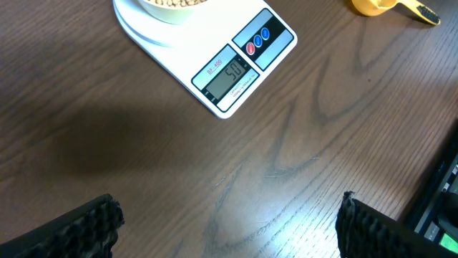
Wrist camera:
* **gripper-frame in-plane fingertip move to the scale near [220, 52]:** 0.013 m left and 0.032 m up
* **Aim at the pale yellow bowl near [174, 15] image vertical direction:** up
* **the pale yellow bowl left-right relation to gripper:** left
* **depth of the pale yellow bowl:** 0.236 m
